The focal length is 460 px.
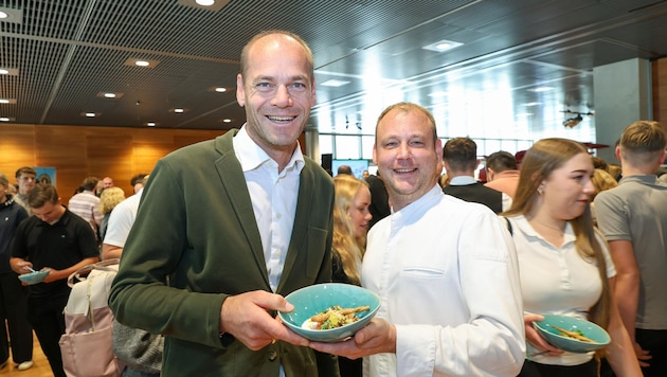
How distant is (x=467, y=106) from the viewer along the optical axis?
984 centimetres

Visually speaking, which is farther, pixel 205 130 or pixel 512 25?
pixel 205 130

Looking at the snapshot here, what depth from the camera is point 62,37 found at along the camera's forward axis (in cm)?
441

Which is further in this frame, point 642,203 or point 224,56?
point 224,56

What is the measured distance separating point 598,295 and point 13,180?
36.8 feet

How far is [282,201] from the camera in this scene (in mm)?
1335

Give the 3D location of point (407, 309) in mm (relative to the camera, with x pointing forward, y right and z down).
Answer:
(1284, 208, 342)

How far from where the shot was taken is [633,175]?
2.48 metres

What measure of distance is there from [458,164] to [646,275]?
142cm

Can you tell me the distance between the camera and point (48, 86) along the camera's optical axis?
21.3ft

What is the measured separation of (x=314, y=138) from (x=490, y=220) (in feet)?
40.0

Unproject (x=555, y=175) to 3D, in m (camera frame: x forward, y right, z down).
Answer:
(1.85, 0.90, -0.05)

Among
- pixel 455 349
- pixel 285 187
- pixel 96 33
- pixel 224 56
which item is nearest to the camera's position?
pixel 455 349

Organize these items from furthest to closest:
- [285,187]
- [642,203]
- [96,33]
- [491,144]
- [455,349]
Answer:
1. [491,144]
2. [96,33]
3. [642,203]
4. [285,187]
5. [455,349]

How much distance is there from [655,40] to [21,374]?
26.2ft

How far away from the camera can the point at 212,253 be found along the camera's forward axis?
1.15 metres

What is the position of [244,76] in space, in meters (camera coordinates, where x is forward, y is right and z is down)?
(1.31, -0.26, -0.32)

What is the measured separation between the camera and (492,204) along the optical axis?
10.6 feet

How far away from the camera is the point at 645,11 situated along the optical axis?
4559 mm

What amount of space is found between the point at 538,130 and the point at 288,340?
625 inches

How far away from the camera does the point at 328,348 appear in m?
1.01

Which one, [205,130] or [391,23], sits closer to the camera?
[391,23]

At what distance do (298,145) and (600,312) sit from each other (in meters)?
1.34
